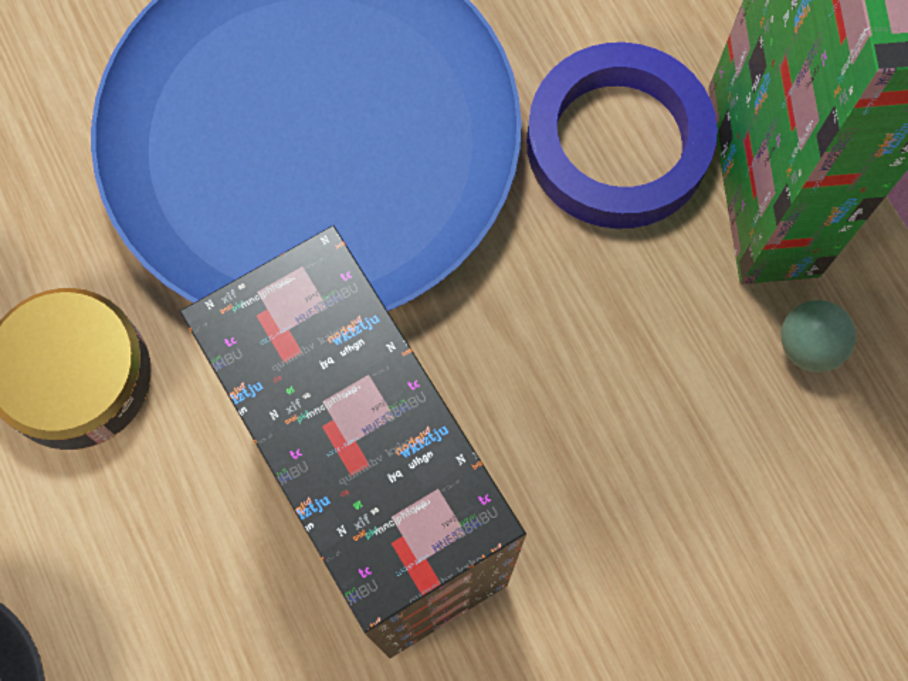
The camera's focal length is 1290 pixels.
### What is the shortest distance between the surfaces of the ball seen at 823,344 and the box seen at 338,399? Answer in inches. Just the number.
8

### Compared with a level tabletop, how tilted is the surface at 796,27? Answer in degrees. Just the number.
90

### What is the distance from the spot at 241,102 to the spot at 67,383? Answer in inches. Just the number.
8

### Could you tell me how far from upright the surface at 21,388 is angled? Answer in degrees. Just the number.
90

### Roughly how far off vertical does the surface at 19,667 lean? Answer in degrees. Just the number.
45

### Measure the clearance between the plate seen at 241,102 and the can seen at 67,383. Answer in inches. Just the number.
1

